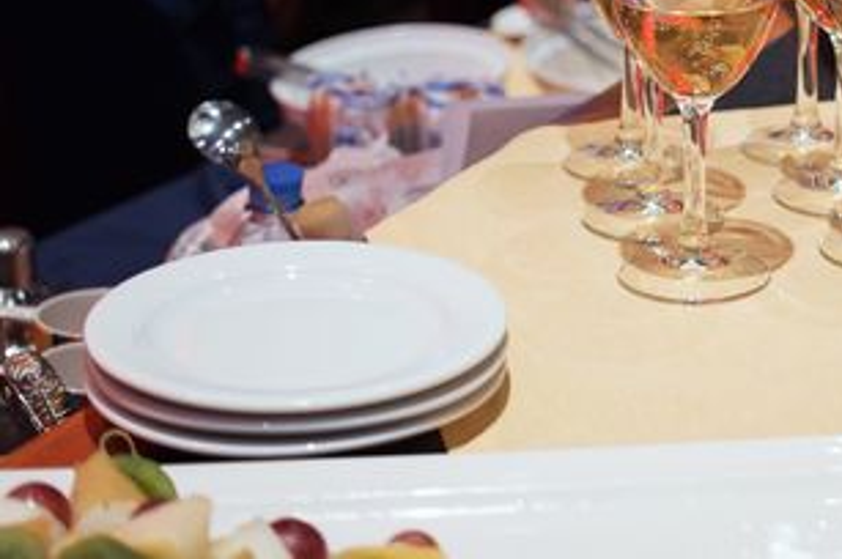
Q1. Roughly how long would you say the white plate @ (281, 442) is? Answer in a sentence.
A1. The length of the white plate @ (281, 442) is about 0.5 ft.

